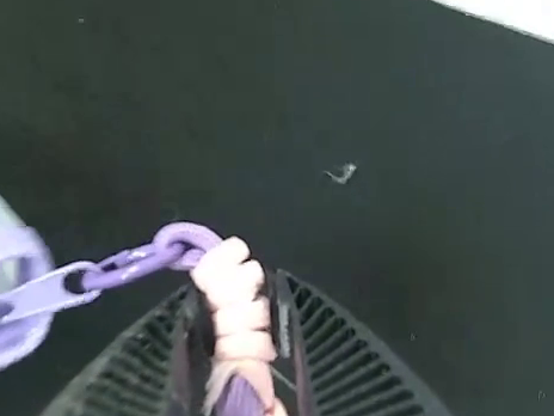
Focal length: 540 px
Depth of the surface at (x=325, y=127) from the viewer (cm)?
35.5
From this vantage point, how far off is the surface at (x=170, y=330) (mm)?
113
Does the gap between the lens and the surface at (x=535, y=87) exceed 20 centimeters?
yes
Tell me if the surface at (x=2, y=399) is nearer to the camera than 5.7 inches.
no
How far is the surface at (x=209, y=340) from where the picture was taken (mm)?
126
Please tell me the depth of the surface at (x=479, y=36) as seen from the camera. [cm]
42.5
